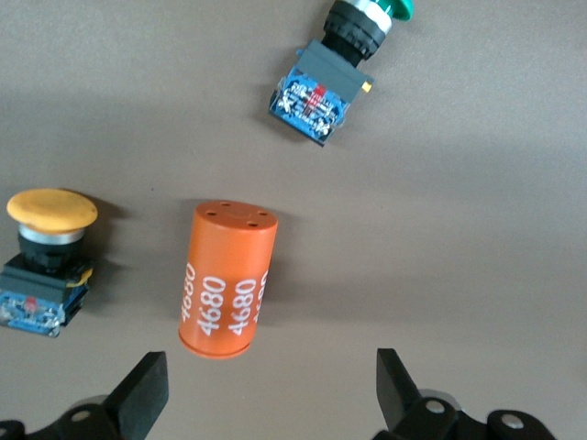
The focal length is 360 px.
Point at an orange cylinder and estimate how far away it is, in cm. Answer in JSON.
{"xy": [233, 233], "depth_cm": 17.7}
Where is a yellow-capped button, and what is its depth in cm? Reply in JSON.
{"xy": [46, 210], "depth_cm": 18.1}
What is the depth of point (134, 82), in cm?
18.5
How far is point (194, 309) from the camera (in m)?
0.192
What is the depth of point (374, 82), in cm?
19.6
